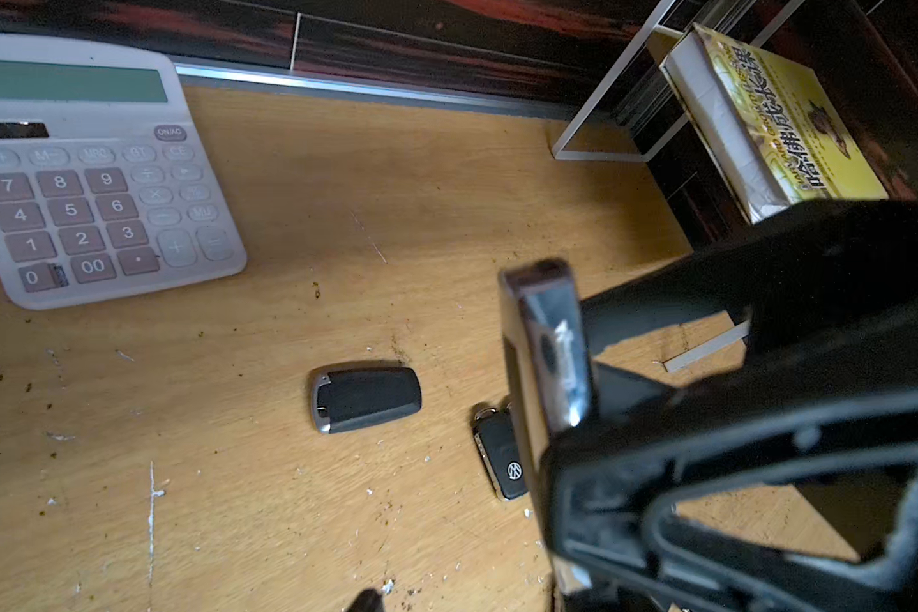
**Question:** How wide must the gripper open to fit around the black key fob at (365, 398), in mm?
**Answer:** ~44 mm.

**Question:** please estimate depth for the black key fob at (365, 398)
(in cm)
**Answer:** ~29.8 cm.

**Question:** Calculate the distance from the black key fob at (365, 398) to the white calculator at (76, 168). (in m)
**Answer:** ~0.212 m.

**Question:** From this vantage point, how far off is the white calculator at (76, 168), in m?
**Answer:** ~0.256 m.

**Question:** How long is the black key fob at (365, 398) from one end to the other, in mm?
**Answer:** ~76 mm.

